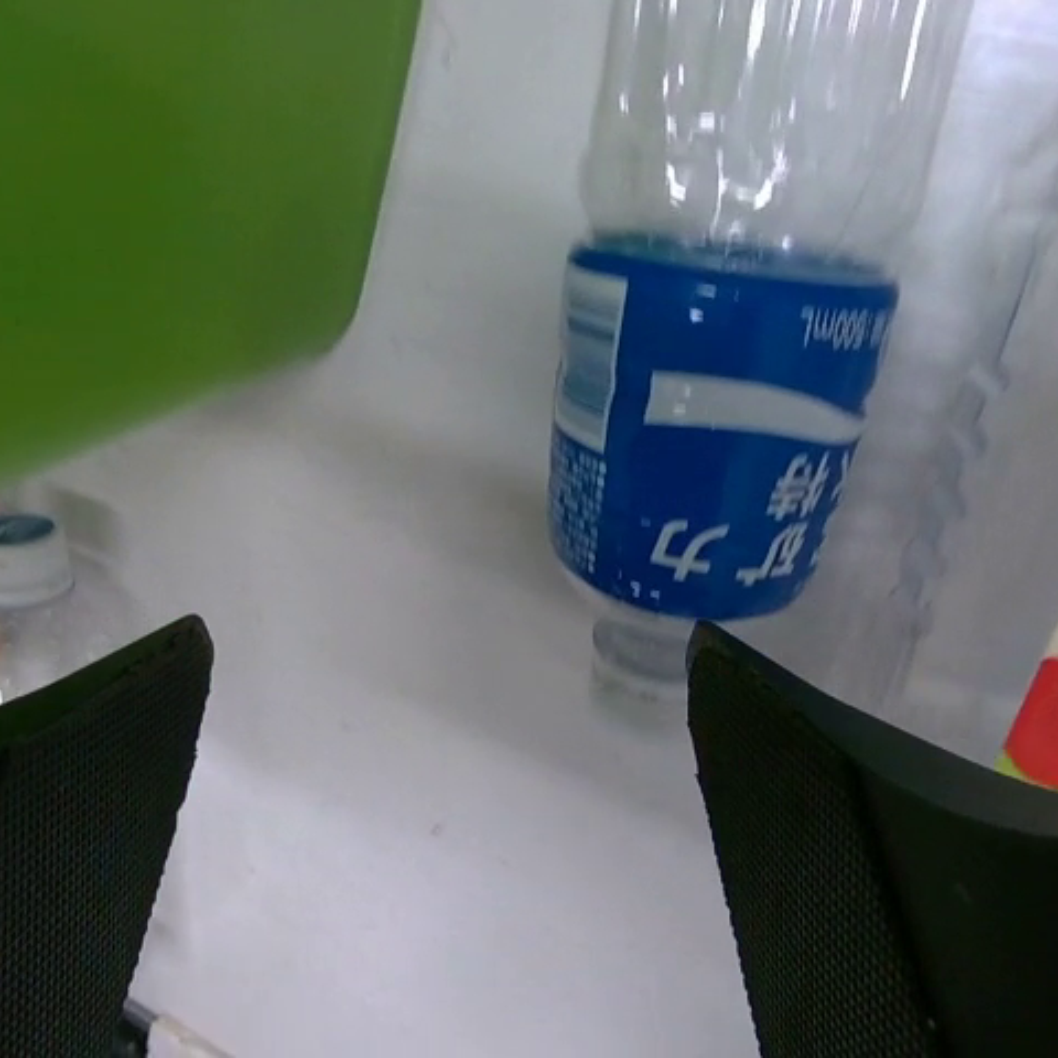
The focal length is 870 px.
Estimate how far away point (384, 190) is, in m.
0.233
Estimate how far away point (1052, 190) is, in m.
0.178
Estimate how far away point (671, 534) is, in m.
0.171
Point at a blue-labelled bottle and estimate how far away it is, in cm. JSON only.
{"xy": [763, 131], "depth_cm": 19.4}
